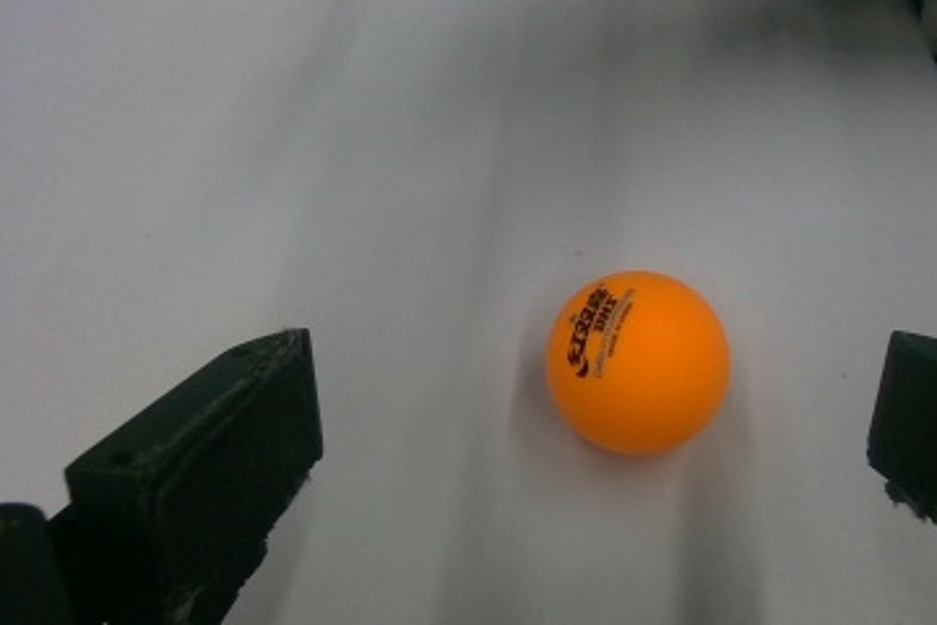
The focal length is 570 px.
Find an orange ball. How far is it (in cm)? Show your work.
Pixel: (638, 365)
Opposite edges: (597, 282), (677, 443)
Size in the image = √((677 − 597)² + (443 − 282)²) = 180 px
Real size ≈ 3.7 cm
Distance from the camera = focal length × real size ÷ size in the image = 570 × 3.7 ÷ 180 = 11.7 cm
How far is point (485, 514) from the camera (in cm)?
13.4
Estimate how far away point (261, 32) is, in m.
0.227
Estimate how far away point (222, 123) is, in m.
0.202
